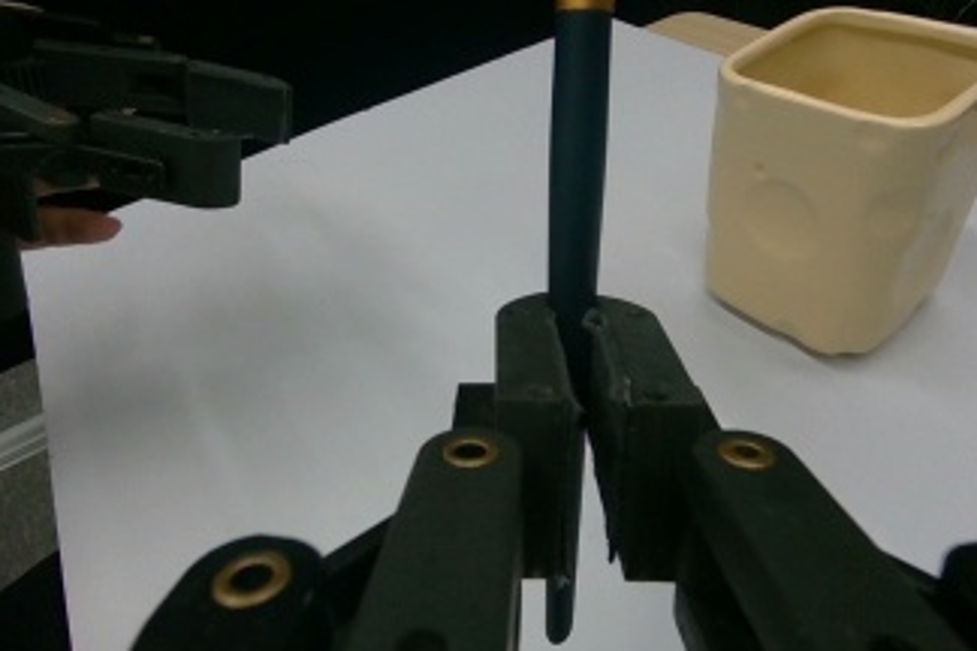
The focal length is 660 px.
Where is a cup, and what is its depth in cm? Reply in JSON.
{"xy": [869, 94], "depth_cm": 26.8}
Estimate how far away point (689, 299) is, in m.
0.307
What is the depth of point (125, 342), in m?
0.341
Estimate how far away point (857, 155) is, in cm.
20.4
